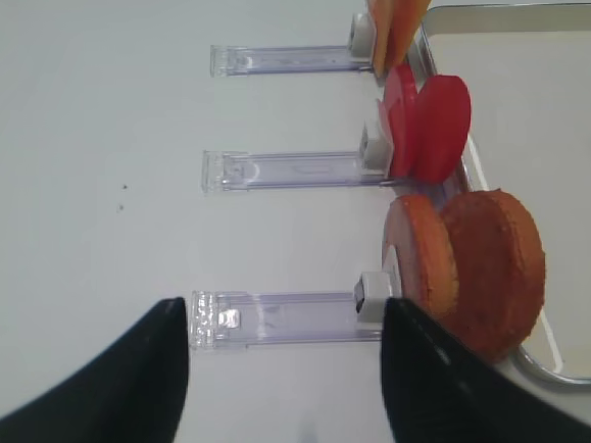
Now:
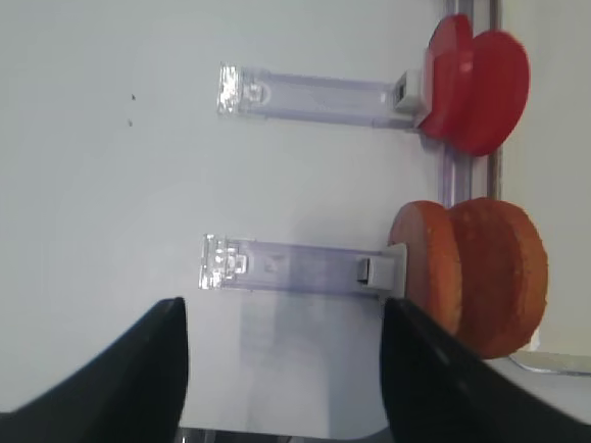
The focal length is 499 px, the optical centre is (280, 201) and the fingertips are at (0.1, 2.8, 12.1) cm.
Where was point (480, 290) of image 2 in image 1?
[478, 274]
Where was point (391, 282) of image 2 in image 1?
[387, 292]
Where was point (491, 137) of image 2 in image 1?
[449, 155]
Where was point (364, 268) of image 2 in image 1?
[360, 288]
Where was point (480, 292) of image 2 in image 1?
[479, 276]
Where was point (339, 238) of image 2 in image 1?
[332, 283]
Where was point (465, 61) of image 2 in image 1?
[412, 95]
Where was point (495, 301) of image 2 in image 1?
[494, 274]
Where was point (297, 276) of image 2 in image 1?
[293, 324]
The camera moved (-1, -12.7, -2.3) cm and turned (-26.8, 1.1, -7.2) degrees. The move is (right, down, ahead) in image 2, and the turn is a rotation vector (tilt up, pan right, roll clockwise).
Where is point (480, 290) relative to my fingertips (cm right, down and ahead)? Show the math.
Match in image 1: (478, 274)
Lens distortion: small
With the camera's turn undone = (478, 274) rotated by (26.8, -1.1, 7.2) degrees = (477, 60)
Disparity in y = 60 - 290 = -230 px
Pixels from centre = 60 - 201 = -141 px
Depth = (focal length * move down - pixels from centre * move ahead) / disparity = (499 * (-12.7) - (-141) * (-2.3)) / (-230) = (-6337.3 - 324.3) / (-230) = -6661.6 / (-230) = 29.0 cm
Right of the camera = (x - centre x) * depth / focal length = (480 - 280) * 29.0 / 499 = 11.6 cm
Down from the camera = (y - centre y) * depth / focal length = (290 - 201) * 29.0 / 499 = 5.2 cm
From the fingertips = (right, down, depth) - fingertips = (11.6, 5.2, 29.0) - (0.1, 2.8, 12.1) = (11.5, 2.4, 16.9) cm
Between the fingers? no
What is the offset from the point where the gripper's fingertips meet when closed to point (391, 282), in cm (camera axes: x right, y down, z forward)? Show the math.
Match in image 1: (387, 292)
Lens distortion: small
With the camera's turn undone = (387, 292) rotated by (26.8, -1.1, 7.2) degrees = (382, 67)
Disparity in y = 67 - 282 = -215 px
Pixels from centre = 67 - 201 = -134 px
Depth = (focal length * move down - pixels from centre * move ahead) / disparity = (499 * (-12.7) - (-134) * (-2.3)) / (-215) = (-6337.3 - 308.2) / (-215) = -6645.5 / (-215) = 30.9 cm
Right of the camera = (x - centre x) * depth / focal length = (391 - 280) * 30.9 / 499 = 6.9 cm
Down from the camera = (y - centre y) * depth / focal length = (282 - 201) * 30.9 / 499 = 5.0 cm
From the fingertips = (right, down, depth) - fingertips = (6.9, 5.0, 30.9) - (0.1, 2.8, 12.1) = (6.8, 2.2, 18.8) cm
Between the fingers? no
